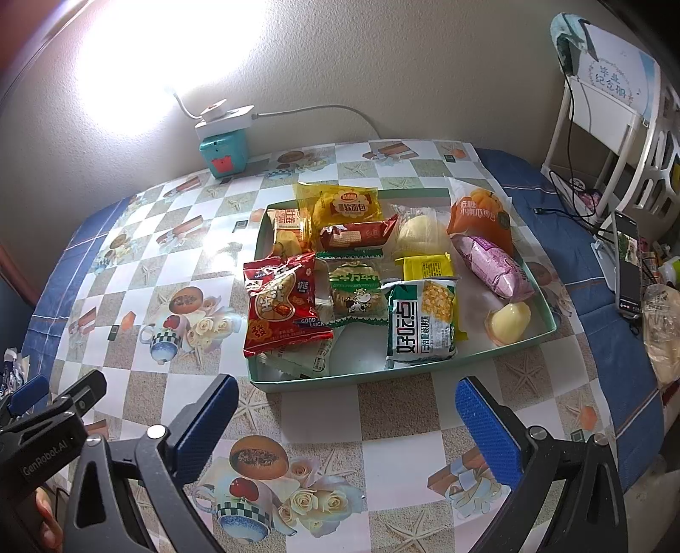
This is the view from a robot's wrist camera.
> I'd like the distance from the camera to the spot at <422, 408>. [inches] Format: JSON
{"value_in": 8.0}
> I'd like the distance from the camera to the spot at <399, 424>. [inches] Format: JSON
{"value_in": 7.8}
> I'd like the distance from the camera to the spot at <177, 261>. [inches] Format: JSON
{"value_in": 12.6}
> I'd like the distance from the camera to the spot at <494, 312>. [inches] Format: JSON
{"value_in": 9.6}
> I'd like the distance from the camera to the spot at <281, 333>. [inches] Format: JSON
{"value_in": 8.0}
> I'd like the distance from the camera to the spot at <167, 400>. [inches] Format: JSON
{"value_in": 8.3}
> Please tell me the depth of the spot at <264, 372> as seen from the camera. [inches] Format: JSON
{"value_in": 8.8}
